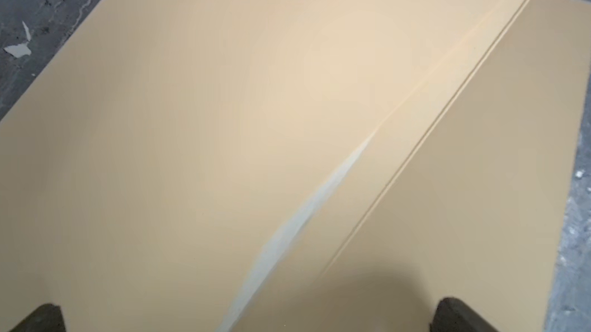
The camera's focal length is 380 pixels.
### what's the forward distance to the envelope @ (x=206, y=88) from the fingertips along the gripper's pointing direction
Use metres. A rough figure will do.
about 0.05 m

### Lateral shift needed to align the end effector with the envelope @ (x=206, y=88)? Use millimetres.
left: 12 mm

